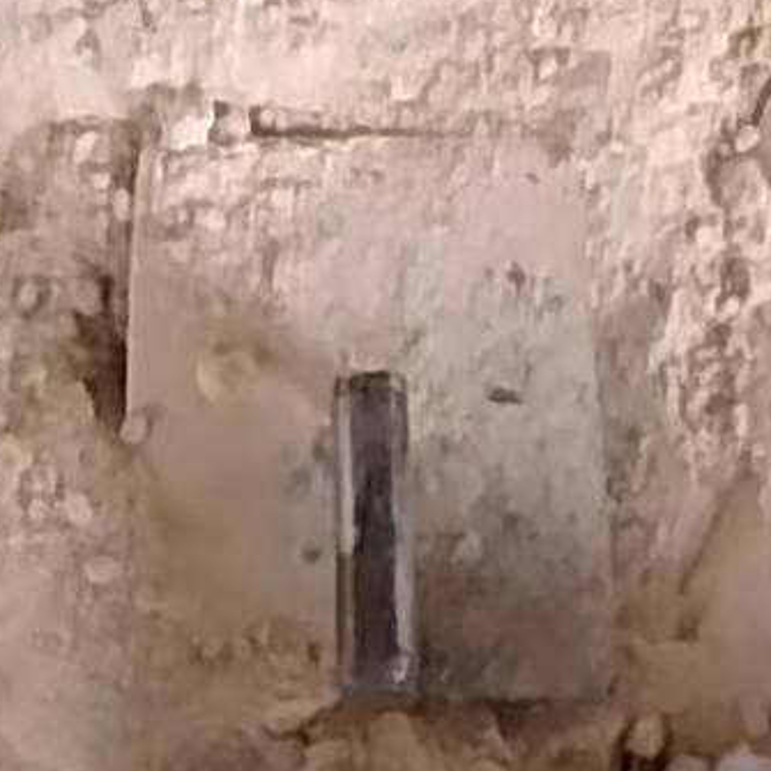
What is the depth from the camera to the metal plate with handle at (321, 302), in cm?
60.6
